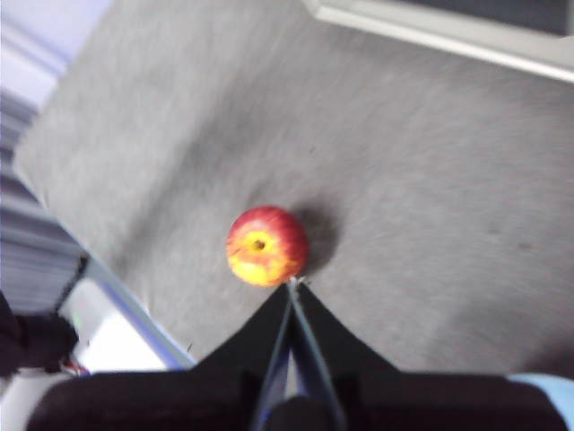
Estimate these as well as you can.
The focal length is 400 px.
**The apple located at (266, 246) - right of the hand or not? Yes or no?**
No.

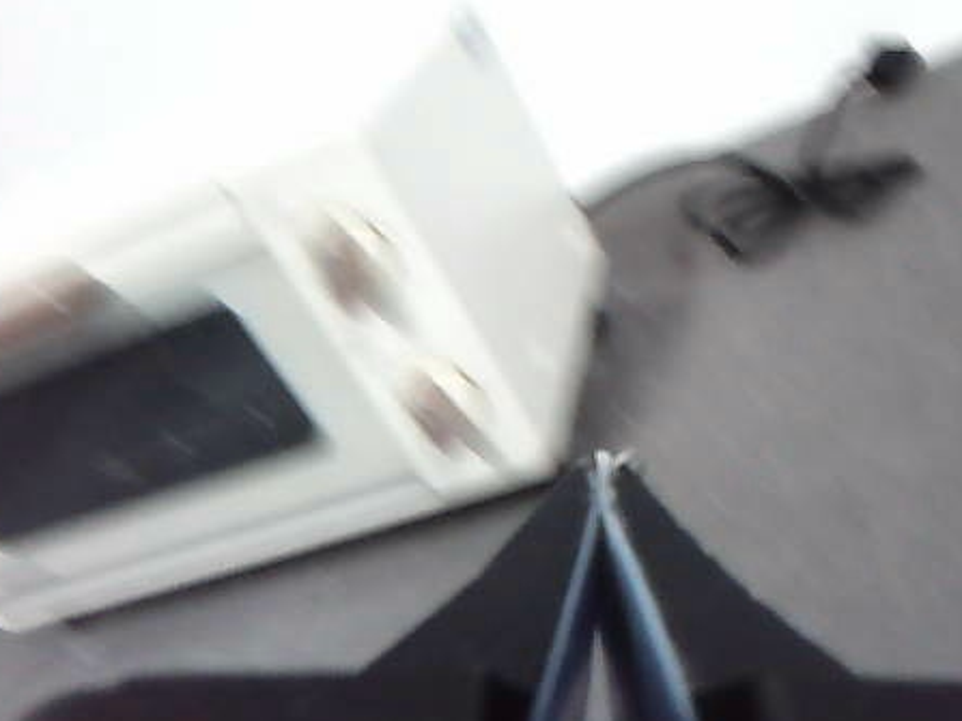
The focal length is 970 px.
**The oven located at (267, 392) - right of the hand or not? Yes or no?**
No.

